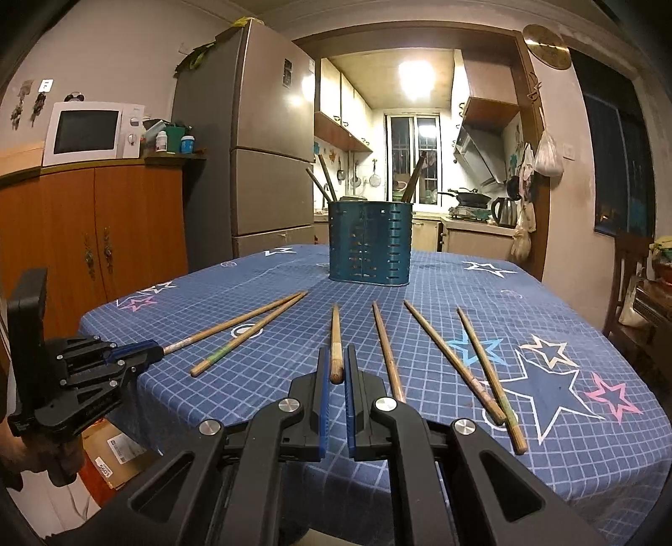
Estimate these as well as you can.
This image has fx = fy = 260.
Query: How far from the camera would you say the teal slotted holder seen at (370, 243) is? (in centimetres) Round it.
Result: 42 centimetres.
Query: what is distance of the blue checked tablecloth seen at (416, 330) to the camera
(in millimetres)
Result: 270 millimetres.
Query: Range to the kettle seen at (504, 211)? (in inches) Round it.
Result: 56 inches.
